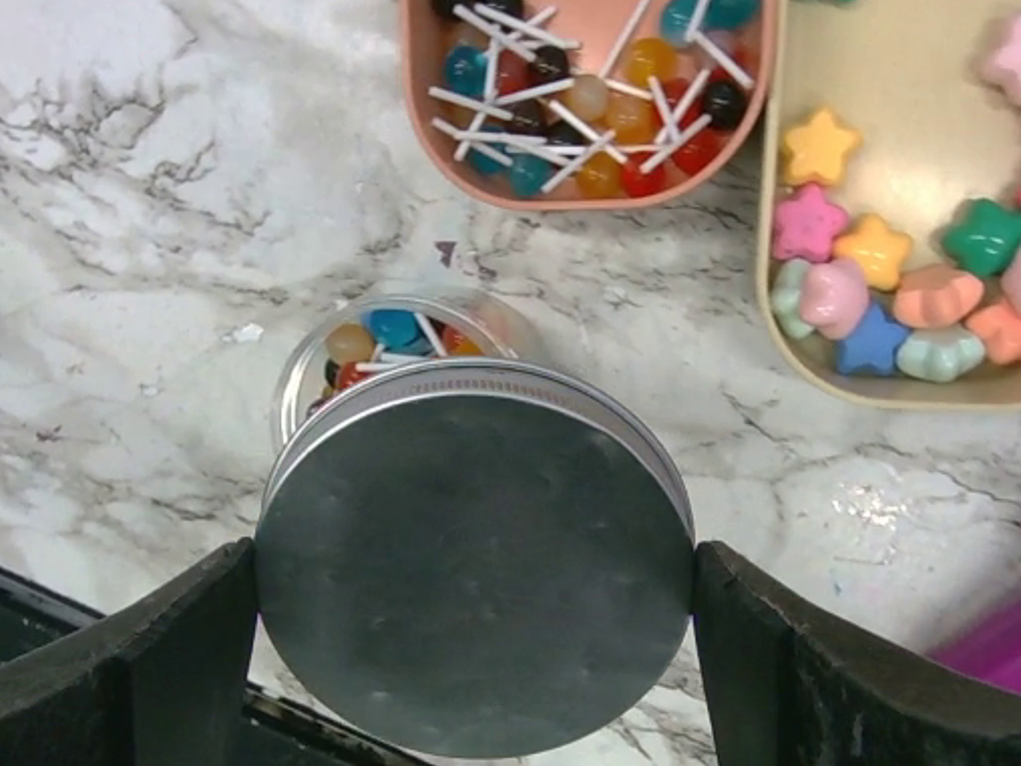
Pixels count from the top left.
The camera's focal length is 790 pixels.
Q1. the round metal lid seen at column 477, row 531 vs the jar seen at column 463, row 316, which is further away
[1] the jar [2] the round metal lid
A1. [1]

